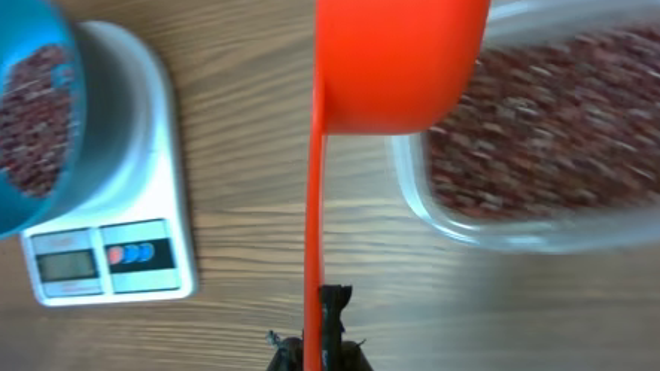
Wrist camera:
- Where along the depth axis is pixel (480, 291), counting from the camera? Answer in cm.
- About 30.8 cm.
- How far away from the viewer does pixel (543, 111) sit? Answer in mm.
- About 266 mm.
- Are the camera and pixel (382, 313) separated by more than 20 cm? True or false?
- True.
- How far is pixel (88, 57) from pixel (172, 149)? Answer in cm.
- About 9.0 cm.
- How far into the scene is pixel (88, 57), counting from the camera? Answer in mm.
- About 291 mm.
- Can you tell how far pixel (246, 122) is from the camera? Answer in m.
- About 0.359 m.
